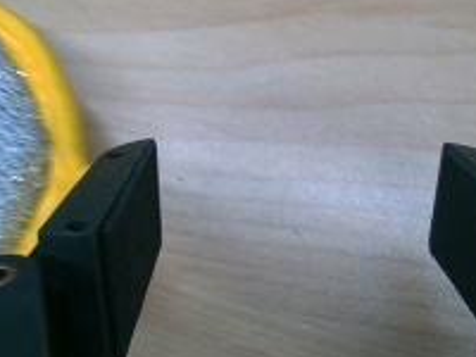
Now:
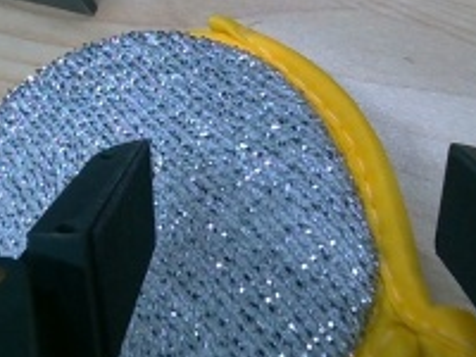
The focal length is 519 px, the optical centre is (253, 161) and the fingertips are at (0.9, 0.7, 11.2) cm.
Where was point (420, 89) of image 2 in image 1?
[124, 31]
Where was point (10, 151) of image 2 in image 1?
out of view
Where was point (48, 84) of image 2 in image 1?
out of view
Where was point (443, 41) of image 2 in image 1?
out of view
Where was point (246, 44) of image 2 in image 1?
out of view
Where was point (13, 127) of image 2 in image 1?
out of view
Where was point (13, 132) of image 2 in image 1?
out of view
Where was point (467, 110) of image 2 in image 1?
[164, 40]
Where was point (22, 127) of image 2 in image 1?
out of view
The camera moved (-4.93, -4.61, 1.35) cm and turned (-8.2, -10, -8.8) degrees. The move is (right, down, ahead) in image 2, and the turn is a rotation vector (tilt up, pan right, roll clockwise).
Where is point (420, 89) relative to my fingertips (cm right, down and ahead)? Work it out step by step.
In image 1: (124, 31)
Lens distortion: small
With the camera's turn undone = (124, 31) rotated by (8.2, 10, 8.8) degrees = (240, -59)
Disparity in x = 240 − 420 = -180 px
Pixels from centre = 240 − 253 = -13 px
Depth = (focal length × move right − pixels from centre × move ahead) / disparity = (519 × (-4.93) − (-13) × 1.35) / (-180) = (-2558.67 − (-17.55)) / (-180) = -2541.12 / (-180) = 14.1 cm
Right of the camera = (x − centre x) × depth / focal length = (420 − 253) × 14.1 / 519 = 4.5 cm
Down from the camera = (y − centre y) × depth / focal length = (89 − 161) × 14.1 / 519 = -2.0 cm
Offset = (right, down, depth) − fingertips = (4.5, -2.0, 14.1) − (0.9, 0.7, 11.2) = (3.6, -2.7, 2.9) cm
Between the fingers? no
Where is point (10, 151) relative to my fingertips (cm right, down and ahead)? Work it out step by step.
In image 1: out of view, so can't triangulate
Depth by eye ≈ 12.5 cm
Right of the camera = (x − centre x) × depth / focal length = (10 − 253) × 12.5 / 519 = -5.9 cm
Down from the camera = (y − centre y) × depth / focal length = (151 − 161) × 12.5 / 519 = -0.2 cm
Offset = (right, down, depth) − fingertips = (-5.9, -0.2, 12.5) − (0.9, 0.7, 11.2) = (-6.8, -0.9, 1.3) cm
Between the fingers? no
